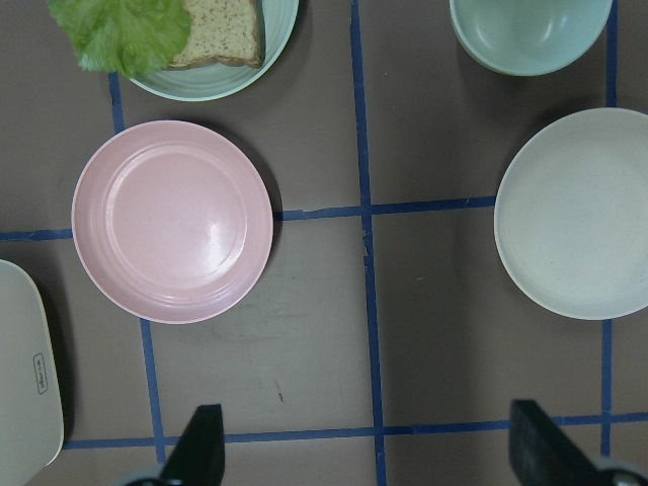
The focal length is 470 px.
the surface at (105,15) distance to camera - 0.423 m
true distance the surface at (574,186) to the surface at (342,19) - 0.279 m
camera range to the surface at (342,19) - 0.453 m
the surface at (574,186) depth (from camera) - 0.460 m
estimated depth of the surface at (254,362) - 0.504 m
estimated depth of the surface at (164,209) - 0.480 m
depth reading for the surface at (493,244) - 0.478 m
